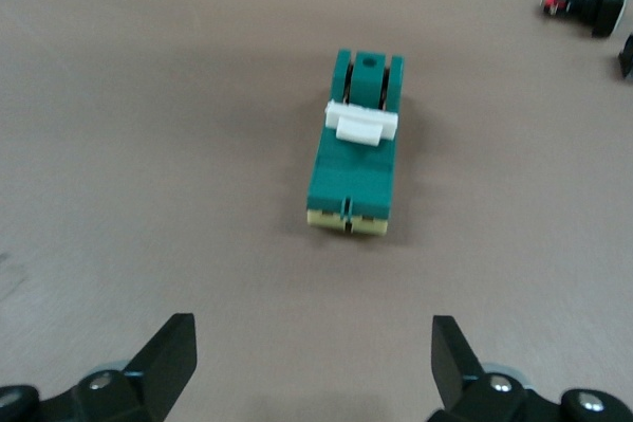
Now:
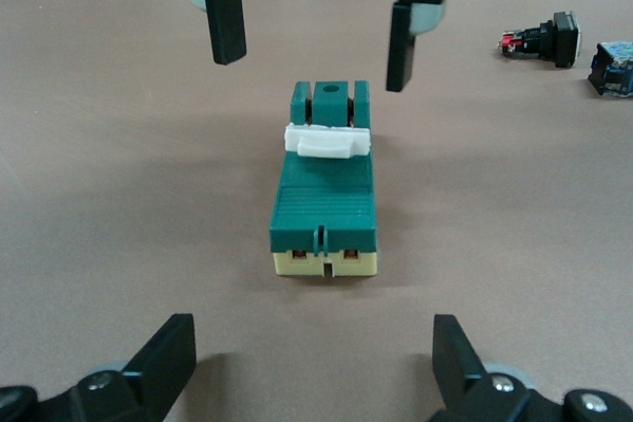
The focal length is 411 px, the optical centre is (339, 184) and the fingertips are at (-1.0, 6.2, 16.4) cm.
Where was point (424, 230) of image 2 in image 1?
[432, 198]
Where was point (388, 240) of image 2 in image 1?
[399, 206]
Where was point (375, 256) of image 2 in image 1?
[387, 222]
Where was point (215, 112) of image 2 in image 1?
[261, 49]
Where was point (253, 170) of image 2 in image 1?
[294, 120]
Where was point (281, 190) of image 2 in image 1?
[318, 160]
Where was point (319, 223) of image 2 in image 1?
[347, 194]
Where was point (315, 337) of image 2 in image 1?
[333, 278]
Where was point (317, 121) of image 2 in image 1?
[354, 98]
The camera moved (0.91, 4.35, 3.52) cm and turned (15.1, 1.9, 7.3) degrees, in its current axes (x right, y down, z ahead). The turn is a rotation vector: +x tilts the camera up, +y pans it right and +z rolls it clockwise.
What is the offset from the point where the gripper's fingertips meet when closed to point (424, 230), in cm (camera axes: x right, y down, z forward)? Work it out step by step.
Same point in image 1: (432, 198)
Lens distortion: small
Without the rotation = (432, 198) rotated by (-15.1, -1.9, -7.3) degrees = (429, 297)
Parallax in y = 297 - 230 = 67 px
Pixels from centre = 297 - 184 = 113 px
Depth = (focal length · move down - pixels from centre · move ahead) / parallax = (411 · 4.35 - 113 · 3.52) / 67 = (1787.85 - 397.76) / 67 = 1390.09 / 67 = 20.7 cm
Right of the camera = (x - centre x) · depth / focal length = (424 - 339) · 20.7 / 411 = 4.3 cm
Down from the camera = (y - centre y) · depth / focal length = (230 - 184) · 20.7 / 411 = 2.3 cm
From the fingertips = (right, down, depth) - fingertips = (4.3, 2.3, 20.7) - (-1.0, 6.2, 16.4) = (5.3, -3.9, 4.3) cm
Would the fingertips close on that exact spot? no
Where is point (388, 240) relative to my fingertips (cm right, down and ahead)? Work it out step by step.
Same point in image 1: (399, 206)
Lens distortion: small
Without the rotation = (399, 206) rotated by (-15.1, -1.9, -7.3) degrees = (397, 311)
Parallax in y = 311 - 240 = 71 px
Pixels from centre = 311 - 184 = 127 px
Depth = (focal length · move down - pixels from centre · move ahead) / parallax = (411 · 4.35 - 127 · 3.52) / 71 = (1787.85 - 447.04) / 71 = 1340.81 / 71 = 18.9 cm
Right of the camera = (x - centre x) · depth / focal length = (388 - 339) · 18.9 / 411 = 2.3 cm
Down from the camera = (y - centre y) · depth / focal length = (240 - 184) · 18.9 / 411 = 2.6 cm
From the fingertips = (right, down, depth) - fingertips = (2.3, 2.6, 18.9) - (-1.0, 6.2, 16.4) = (3.3, -3.6, 2.5) cm
Would the fingertips close on that exact spot? no
